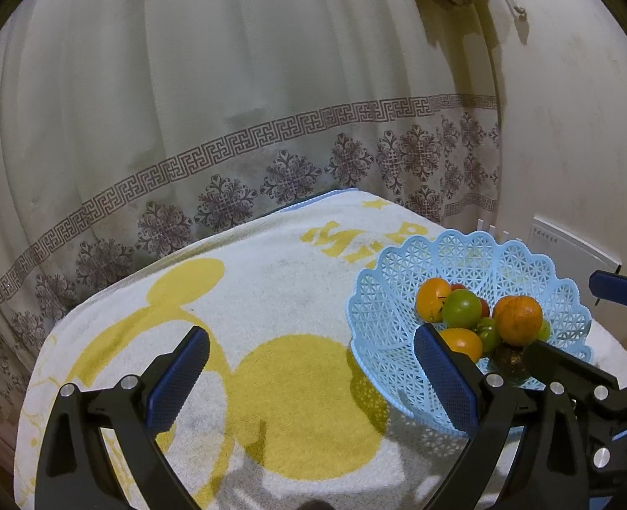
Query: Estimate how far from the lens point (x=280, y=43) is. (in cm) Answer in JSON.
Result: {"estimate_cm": 40.7}
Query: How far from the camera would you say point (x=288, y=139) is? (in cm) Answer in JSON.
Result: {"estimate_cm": 51.9}
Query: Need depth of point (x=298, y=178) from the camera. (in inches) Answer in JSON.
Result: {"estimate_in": 22.7}
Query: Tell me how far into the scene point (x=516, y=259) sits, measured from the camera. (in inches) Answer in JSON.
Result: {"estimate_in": 8.2}
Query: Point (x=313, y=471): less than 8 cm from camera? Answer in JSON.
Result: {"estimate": false}
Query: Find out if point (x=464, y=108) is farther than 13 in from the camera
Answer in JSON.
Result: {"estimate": true}
